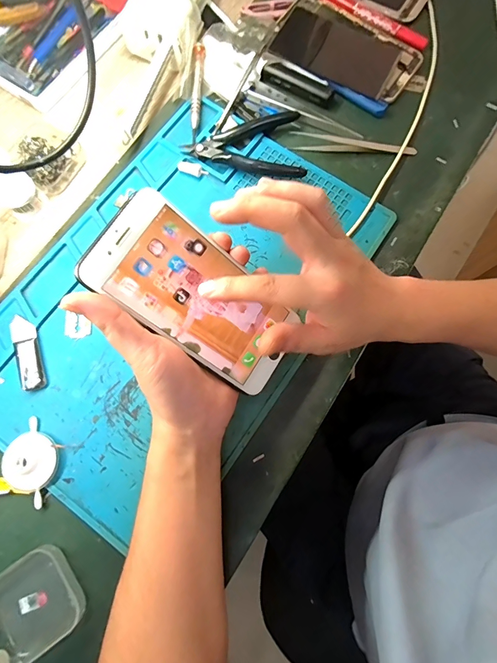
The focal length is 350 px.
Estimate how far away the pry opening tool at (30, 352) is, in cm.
30.1
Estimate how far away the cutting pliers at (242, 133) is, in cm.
35.1
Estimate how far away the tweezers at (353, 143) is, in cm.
35.6
